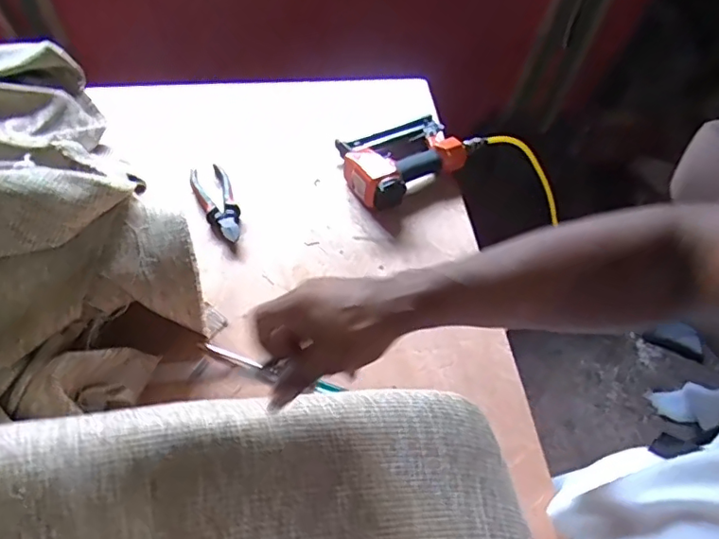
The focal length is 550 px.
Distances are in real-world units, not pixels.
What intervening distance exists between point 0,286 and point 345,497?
458 mm

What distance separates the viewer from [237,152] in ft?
3.00

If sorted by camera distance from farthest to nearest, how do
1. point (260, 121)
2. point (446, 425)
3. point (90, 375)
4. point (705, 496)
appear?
point (260, 121) → point (90, 375) → point (446, 425) → point (705, 496)

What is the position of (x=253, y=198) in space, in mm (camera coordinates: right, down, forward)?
(-169, -113, 878)

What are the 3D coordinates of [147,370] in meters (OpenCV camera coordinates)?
(-0.258, 0.122, 0.662)

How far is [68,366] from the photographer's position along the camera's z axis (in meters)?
0.60

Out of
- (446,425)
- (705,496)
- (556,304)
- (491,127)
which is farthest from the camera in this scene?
(491,127)

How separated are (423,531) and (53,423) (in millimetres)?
320

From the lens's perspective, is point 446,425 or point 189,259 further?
point 189,259

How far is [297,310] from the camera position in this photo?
0.42 m

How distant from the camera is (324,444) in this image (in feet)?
1.53

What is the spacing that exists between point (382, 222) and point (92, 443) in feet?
1.76

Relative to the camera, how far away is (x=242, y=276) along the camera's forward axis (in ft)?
2.59

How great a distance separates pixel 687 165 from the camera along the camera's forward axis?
0.97 meters

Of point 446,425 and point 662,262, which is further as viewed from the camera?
point 446,425

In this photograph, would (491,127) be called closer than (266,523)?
No

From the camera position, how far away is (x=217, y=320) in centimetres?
73.4

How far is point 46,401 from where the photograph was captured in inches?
23.54

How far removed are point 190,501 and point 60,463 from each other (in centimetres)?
10.4

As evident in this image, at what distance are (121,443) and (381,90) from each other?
0.76 meters

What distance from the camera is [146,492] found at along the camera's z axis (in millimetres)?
424

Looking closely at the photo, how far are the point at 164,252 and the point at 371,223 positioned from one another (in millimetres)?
318

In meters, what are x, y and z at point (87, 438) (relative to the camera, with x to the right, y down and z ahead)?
(-0.217, 0.135, 0.432)
